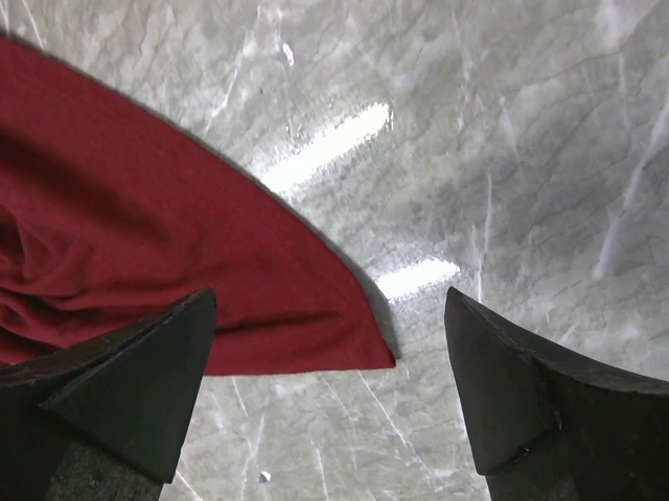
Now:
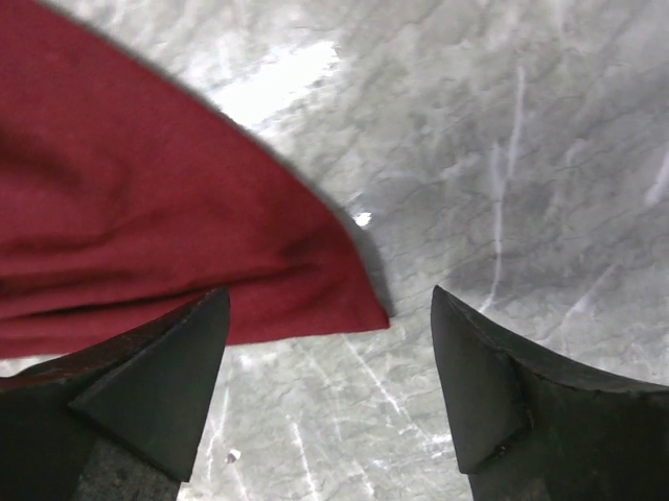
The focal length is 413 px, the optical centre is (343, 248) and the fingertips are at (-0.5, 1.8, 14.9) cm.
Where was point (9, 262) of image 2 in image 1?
[108, 295]
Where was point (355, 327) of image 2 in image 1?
[368, 365]
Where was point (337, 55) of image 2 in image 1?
[357, 158]
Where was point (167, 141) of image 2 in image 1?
[233, 212]
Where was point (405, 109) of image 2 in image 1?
[406, 198]
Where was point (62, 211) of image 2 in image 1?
[153, 259]
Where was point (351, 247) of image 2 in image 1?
[365, 299]
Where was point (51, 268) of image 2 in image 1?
[138, 302]
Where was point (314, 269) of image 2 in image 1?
[336, 315]
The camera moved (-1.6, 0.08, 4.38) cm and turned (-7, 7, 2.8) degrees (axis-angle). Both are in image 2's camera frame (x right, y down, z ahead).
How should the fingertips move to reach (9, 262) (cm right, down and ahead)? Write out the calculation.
Match in image 1: (108, 295)
Lens distortion: small
Without the rotation = (108, 295) rotated by (7, -7, -2.8) degrees = (40, 260)
Parallax in x = 40 - 9 = 31 px
Pixels from centre = 40 - 343 = -303 px
Depth = (focal length × move right - pixels from centre × move ahead) / parallax = (413 × (-1.6) - (-303) × 4.38) / 31 = (-660.8 - (-1327.14)) / 31 = 666.34 / 31 = 21.5 cm
Right of the camera ≈ -17.6 cm
Down from the camera ≈ 0.7 cm
From the fingertips = (right, down, depth) - fingertips = (-17.6, 0.7, 21.5) - (-0.5, 1.8, 14.9) = (-17.1, -1.1, 6.6) cm
Between the fingers? no
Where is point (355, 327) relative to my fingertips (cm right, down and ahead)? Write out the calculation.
Match in image 1: (368, 365)
Lens distortion: small
Without the rotation = (368, 365) rotated by (7, -7, -2.8) degrees = (322, 312)
Parallax in x = 322 - 355 = -33 px
Pixels from centre = 322 - 343 = -21 px
Depth = (focal length × move right - pixels from centre × move ahead) / parallax = (413 × (-1.6) - (-21) × 4.38) / (-33) = (-660.8 - (-91.98)) / (-33) = -568.82 / (-33) = 17.2 cm
Right of the camera = (x - centre x) × depth / focal length = (355 - 343) × 17.2 / 413 = 0.5 cm
Down from the camera = (y - centre y) × depth / focal length = (327 - 248) × 17.2 / 413 = 3.3 cm
From the fingertips = (right, down, depth) - fingertips = (0.5, 3.3, 17.2) - (-0.5, 1.8, 14.9) = (1.0, 1.5, 2.3) cm
Between the fingers? no
